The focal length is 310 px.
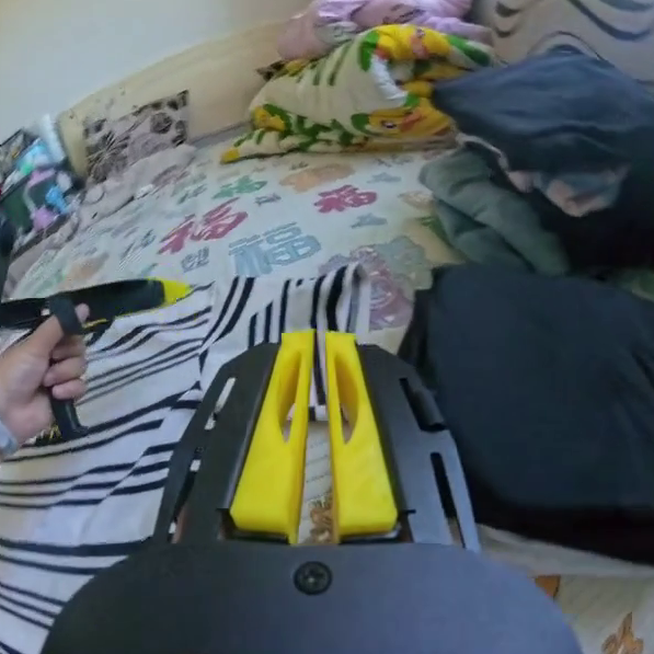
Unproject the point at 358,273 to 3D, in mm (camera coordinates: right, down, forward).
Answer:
(45, -76, 431)

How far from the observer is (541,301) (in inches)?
7.56

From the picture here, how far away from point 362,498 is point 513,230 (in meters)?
0.432

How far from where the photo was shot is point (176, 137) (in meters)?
1.604

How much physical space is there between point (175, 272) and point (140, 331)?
166 millimetres

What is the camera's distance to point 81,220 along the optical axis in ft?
4.063

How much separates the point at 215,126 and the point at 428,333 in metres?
2.242

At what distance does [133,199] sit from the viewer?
1.266 metres

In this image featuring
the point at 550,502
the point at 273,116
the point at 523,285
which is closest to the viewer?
the point at 550,502

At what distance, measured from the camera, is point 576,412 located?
0.129 meters

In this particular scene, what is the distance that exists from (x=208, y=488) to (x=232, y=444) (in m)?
0.013

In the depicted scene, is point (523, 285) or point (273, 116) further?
point (273, 116)

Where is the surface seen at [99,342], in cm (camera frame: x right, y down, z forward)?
(-42.1, 2.4, 47.6)

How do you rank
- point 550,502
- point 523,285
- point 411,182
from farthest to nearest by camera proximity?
point 411,182
point 523,285
point 550,502

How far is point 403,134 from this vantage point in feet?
2.721

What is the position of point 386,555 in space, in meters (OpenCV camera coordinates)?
(0.011, 0.041, 0.046)

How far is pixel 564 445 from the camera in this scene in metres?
0.121

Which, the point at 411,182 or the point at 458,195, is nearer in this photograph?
the point at 458,195

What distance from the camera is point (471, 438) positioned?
143mm

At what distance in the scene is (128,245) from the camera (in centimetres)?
78.9

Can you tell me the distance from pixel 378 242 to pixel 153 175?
1437 mm

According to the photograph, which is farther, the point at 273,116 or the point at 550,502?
the point at 273,116

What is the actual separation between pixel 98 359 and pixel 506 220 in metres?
0.683
